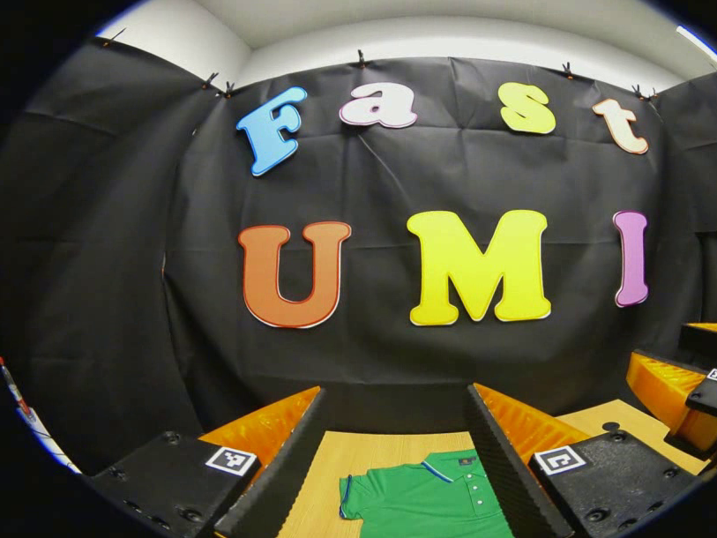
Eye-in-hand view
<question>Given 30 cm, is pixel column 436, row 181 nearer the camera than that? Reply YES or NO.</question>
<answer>NO</answer>
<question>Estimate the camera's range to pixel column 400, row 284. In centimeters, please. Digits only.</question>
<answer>62.3</answer>
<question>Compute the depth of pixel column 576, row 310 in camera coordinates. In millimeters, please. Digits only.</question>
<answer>531</answer>
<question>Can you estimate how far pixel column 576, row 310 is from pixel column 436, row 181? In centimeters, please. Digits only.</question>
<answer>50.6</answer>
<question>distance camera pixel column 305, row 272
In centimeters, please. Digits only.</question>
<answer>66.5</answer>
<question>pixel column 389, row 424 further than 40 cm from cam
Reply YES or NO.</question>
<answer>YES</answer>
